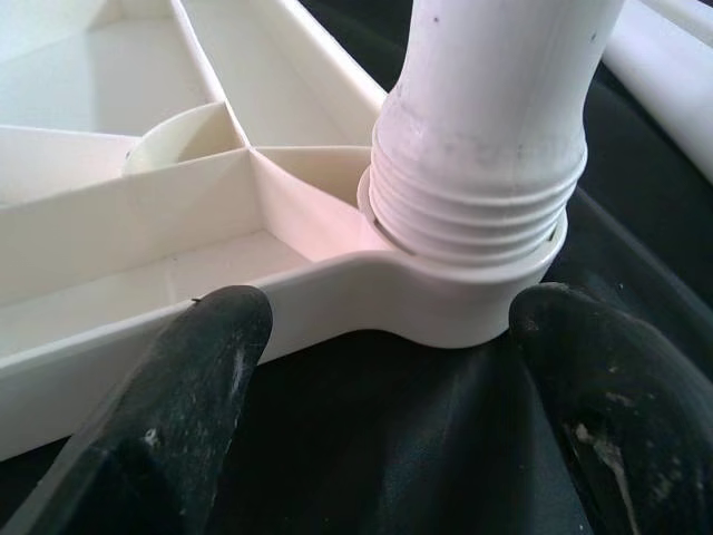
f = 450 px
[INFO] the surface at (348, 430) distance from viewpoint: 113 mm.
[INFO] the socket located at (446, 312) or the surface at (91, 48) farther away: The surface at (91, 48).
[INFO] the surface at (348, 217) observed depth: 117 mm.
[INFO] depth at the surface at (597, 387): 67 mm.
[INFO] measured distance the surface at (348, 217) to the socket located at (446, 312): 34 mm.
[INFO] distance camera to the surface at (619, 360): 66 mm.
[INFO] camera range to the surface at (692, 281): 138 mm.
